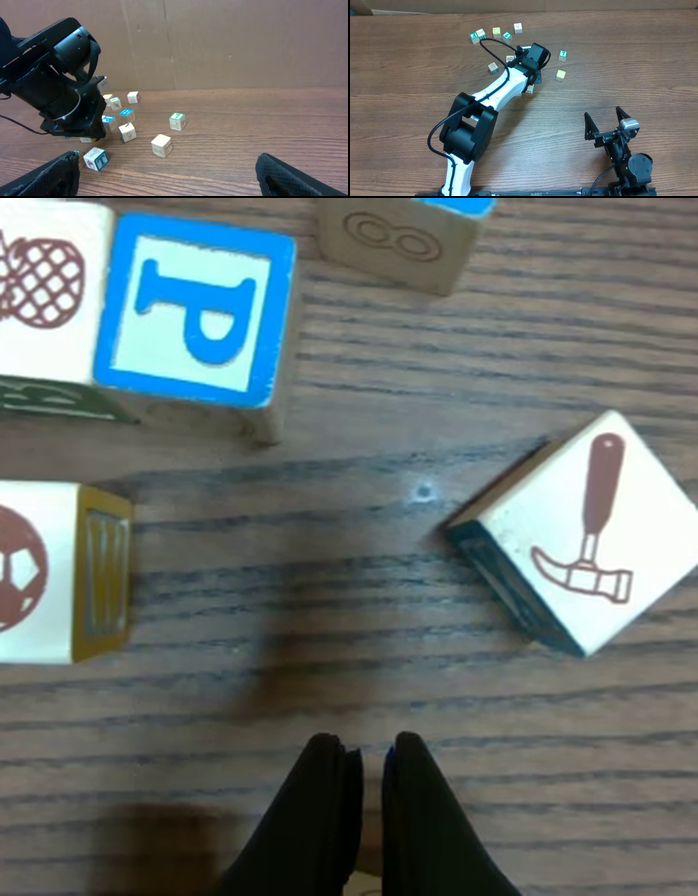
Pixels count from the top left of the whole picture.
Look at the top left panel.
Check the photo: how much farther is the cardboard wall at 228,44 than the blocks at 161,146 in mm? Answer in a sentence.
Depth difference is 205 mm.

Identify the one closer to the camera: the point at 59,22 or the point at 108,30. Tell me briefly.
the point at 59,22

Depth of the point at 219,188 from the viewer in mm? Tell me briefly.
278 mm, roughly.

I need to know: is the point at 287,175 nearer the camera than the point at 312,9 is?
Yes

